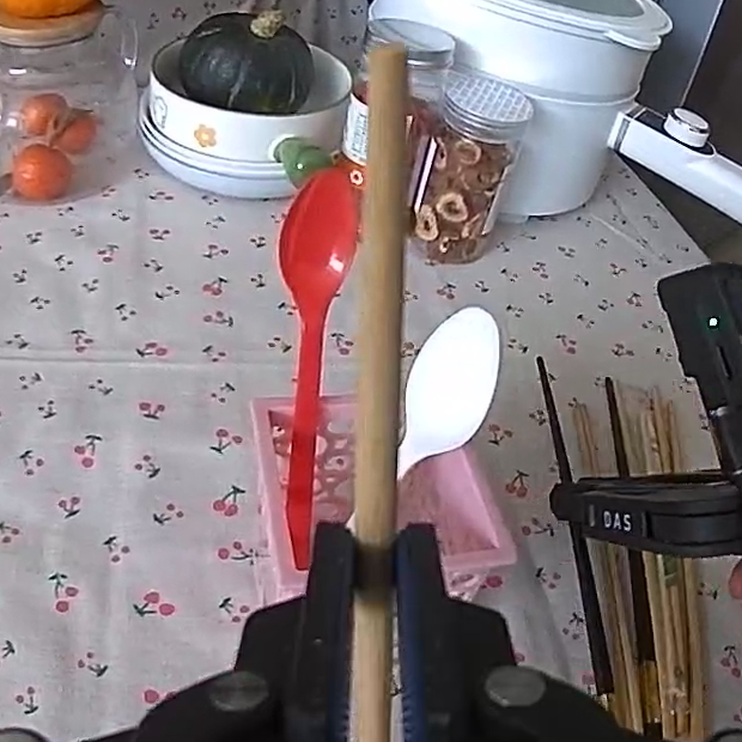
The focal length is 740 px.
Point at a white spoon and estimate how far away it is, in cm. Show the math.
Pixel: (454, 371)
Edges: (438, 454), (465, 308)
Size in the image = sqrt((465 - 438)^2 + (454 - 308)^2) = 148 px
Real size ≈ 5.2 cm
Depth = focal length * real size / size in the image = 740 * 5.2 / 148 = 26.0 cm
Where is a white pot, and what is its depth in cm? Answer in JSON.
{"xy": [540, 20], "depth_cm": 42.6}
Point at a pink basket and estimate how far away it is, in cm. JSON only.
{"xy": [448, 491], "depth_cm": 26.5}
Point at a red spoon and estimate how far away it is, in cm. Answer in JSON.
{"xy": [321, 225], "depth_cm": 23.8}
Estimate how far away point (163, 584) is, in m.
0.300
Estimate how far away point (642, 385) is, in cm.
45.4
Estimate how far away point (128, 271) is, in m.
0.432
